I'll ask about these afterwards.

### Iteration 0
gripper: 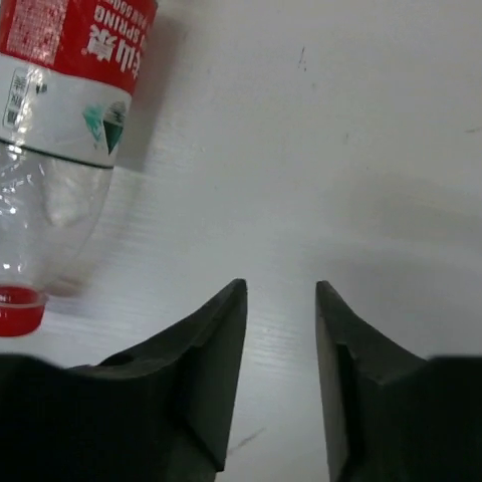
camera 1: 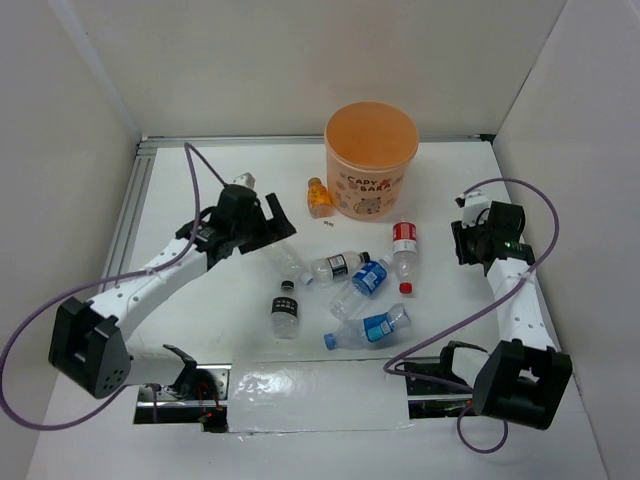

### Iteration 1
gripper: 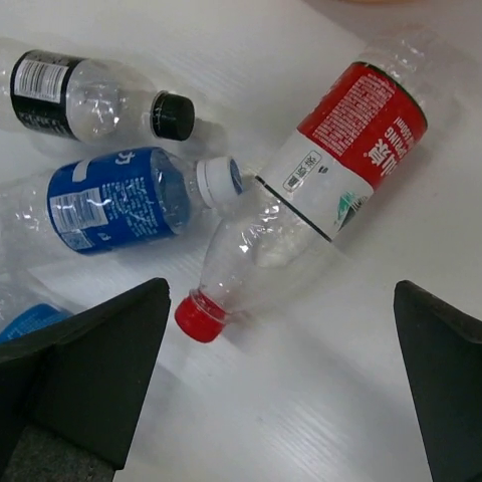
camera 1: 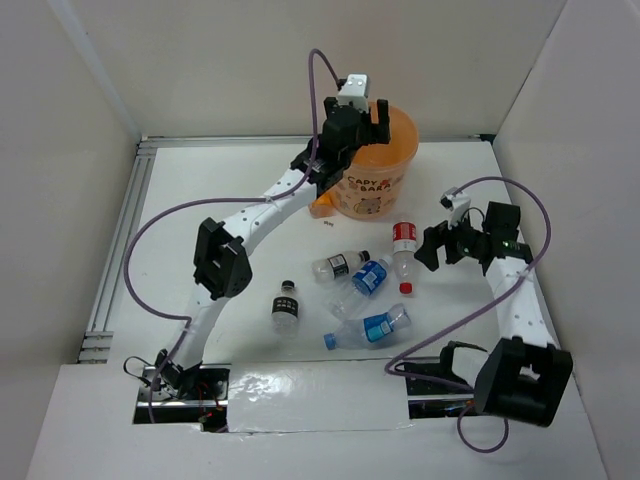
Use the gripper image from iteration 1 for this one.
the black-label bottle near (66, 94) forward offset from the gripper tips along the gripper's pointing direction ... 15 cm
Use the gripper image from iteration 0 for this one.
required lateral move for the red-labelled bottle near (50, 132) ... left
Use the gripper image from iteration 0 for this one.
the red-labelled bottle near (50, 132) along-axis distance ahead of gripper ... 7 cm
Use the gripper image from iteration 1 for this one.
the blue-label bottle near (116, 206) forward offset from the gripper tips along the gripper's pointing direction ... 9 cm
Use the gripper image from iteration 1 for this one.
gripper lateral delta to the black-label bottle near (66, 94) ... 14 cm left
